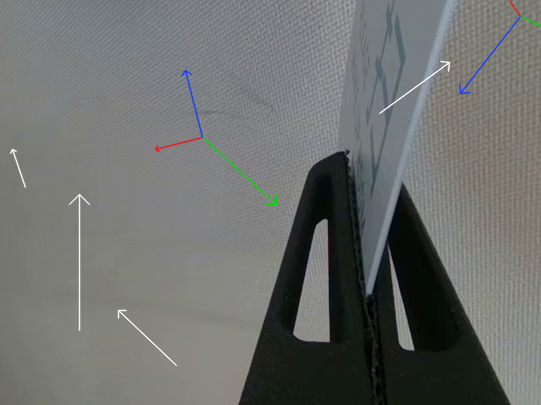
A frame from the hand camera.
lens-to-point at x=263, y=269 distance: 20.9 cm
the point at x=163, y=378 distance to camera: 30.7 cm
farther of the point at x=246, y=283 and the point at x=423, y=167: The point at x=246, y=283
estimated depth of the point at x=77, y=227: 28.9 cm
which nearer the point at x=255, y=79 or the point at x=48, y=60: The point at x=255, y=79
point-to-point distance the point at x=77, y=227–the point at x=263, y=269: 12.5 cm
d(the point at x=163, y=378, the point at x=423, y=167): 21.6 cm
